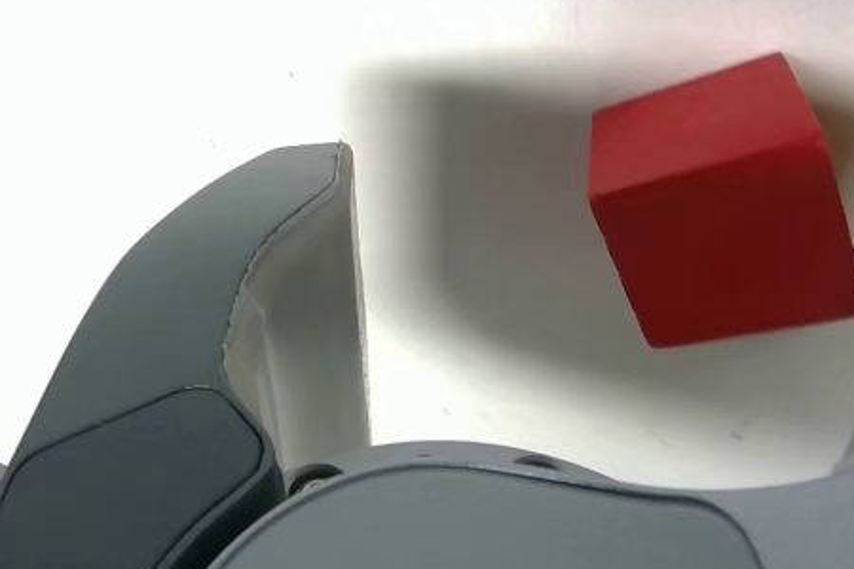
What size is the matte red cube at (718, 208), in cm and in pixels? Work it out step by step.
Real span ≈ 5.3 cm
Edge pixels: (680, 85), (757, 331)
Span in pixels = √((757 - 680)² + (331 - 85)²) = 258 px
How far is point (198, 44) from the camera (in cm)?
19.2
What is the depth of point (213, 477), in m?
0.067
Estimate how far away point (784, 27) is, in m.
0.150
